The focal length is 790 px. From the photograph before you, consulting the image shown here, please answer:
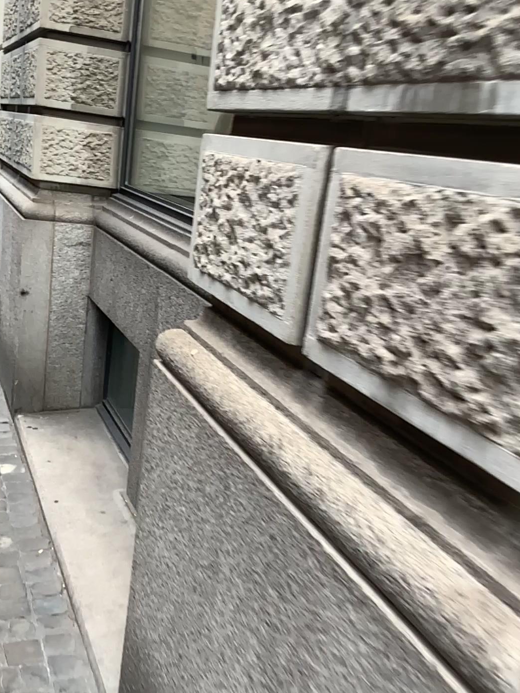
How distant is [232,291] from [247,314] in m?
0.08

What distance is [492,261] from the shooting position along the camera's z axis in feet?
2.44

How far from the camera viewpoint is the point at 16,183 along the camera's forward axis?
3825 millimetres

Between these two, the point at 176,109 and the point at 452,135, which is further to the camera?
the point at 176,109

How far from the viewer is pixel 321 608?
93 cm

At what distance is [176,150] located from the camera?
3.77 metres

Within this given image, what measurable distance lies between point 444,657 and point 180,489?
79 centimetres

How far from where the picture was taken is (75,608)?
92.2 inches

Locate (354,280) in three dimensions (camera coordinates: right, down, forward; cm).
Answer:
(11, -8, 96)

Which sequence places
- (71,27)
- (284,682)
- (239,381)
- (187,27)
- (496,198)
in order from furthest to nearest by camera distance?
1. (187,27)
2. (71,27)
3. (239,381)
4. (284,682)
5. (496,198)

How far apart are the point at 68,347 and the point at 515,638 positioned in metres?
3.31

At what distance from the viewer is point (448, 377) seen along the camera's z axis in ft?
2.61

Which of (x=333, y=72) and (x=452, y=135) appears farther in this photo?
(x=333, y=72)

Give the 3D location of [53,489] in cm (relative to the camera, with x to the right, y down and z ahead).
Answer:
(-81, 56, 307)

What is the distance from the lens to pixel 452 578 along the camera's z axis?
75cm

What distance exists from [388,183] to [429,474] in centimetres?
33

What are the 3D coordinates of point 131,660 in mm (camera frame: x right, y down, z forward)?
(-285, 698, 1734)

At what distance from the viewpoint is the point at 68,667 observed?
208 centimetres

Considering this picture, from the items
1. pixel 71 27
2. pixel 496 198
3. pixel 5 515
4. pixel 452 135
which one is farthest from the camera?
pixel 71 27

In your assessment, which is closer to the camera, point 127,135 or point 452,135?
point 452,135

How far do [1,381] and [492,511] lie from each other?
11.2 feet

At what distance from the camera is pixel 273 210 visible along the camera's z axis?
119 centimetres

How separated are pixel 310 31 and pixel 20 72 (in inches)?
129
